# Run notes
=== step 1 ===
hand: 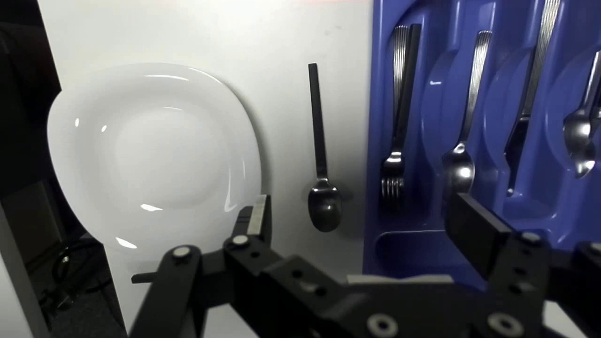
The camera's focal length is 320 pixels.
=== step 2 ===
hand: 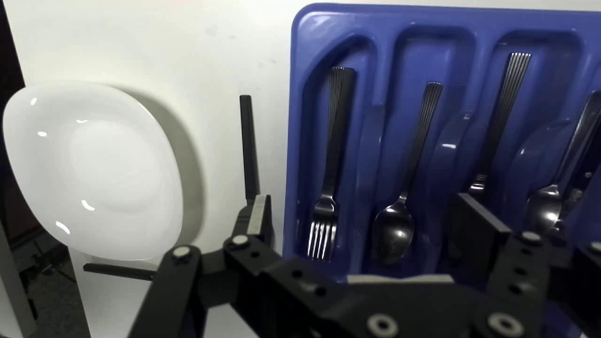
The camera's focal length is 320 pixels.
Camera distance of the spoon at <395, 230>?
It's about 0.322 meters away.
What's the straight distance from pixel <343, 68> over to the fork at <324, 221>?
I get 0.153 meters.
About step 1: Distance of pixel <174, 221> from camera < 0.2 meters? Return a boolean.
false
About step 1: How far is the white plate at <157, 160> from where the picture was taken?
0.366 meters.
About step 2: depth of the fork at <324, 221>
Somewhere near 0.336 meters.
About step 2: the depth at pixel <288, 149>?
Roughly 0.286 meters.
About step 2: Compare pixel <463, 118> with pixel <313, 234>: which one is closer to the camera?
Pretty sure it's pixel <463, 118>.
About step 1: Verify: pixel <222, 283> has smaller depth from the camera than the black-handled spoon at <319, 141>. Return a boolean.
true
